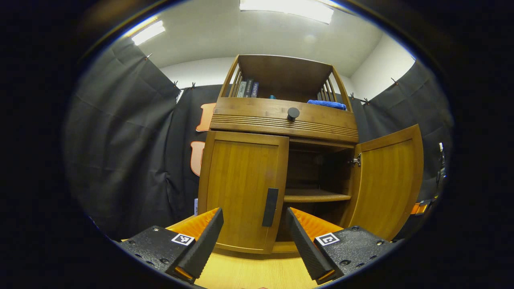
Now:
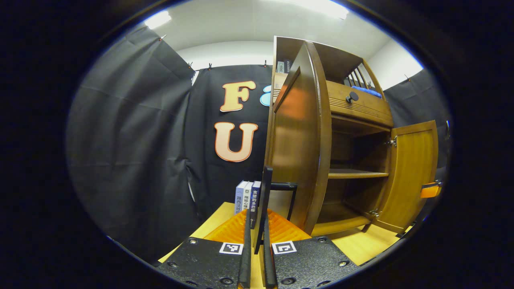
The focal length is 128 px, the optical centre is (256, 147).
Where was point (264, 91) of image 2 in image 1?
hidden
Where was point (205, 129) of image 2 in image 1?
[184, 146]
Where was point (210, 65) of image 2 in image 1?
[193, 84]
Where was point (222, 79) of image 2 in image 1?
[202, 99]
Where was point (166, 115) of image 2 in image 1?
[149, 132]
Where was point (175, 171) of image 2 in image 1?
[156, 182]
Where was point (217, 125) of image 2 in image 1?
[192, 144]
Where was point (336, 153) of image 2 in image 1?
[302, 173]
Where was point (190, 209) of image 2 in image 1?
[167, 215]
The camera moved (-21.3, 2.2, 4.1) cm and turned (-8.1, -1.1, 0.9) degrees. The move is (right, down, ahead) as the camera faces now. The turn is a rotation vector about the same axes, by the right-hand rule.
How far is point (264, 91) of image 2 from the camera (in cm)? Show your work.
Match in image 1: hidden, so can't triangulate
Depth ~ 93.9 cm
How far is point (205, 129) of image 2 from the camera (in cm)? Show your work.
Match in image 1: (184, 146)
Lens distortion: too large to triangulate
Depth ~ 99.3 cm
